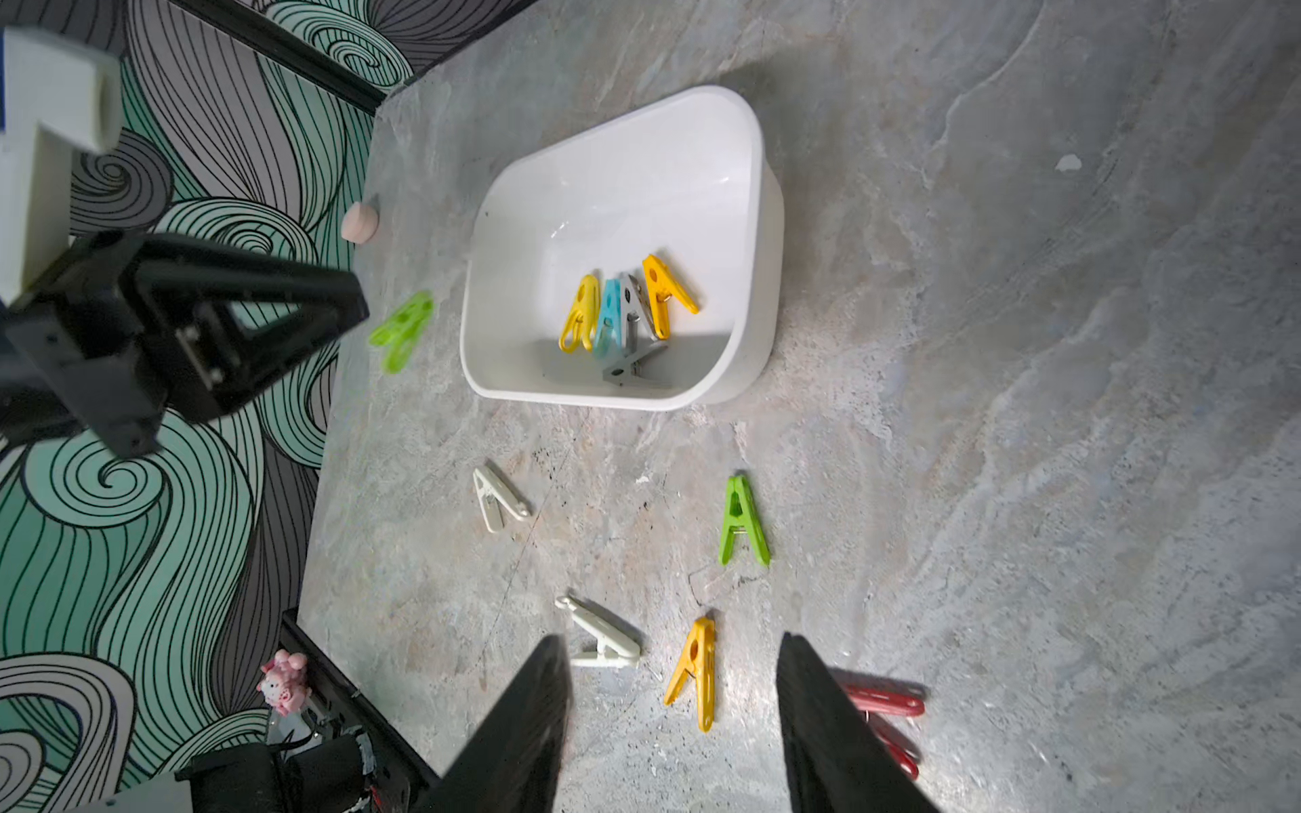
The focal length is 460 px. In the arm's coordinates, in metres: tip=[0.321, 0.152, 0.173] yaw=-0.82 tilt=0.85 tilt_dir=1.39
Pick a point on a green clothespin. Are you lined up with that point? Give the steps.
Green clothespin: at (742, 517)
Spot straight below the gripper: (852, 562)
Offset right in the picture ≈ -0.056 m
Offset up in the picture ≈ 0.019 m
Picture right, in the arm's axes = (cos(yaw), sin(yaw)) = (cos(-0.82), sin(-0.82)) = (0.682, -0.731)
Picture up, in the arm's axes = (-sin(yaw), cos(yaw)) = (0.731, 0.682)
Move = offset right × picture right + offset up × picture up = -0.056 × (0.682, -0.731) + 0.019 × (0.731, 0.682) = (-0.024, 0.054) m
New position = tip + move = (0.321, 0.152) + (-0.024, 0.054) = (0.297, 0.206) m
Distance to move = √((-0.024)² + 0.054²) = 0.059 m
Lined up (within 0.02 m)? 0.059 ≥ 0.02, so no
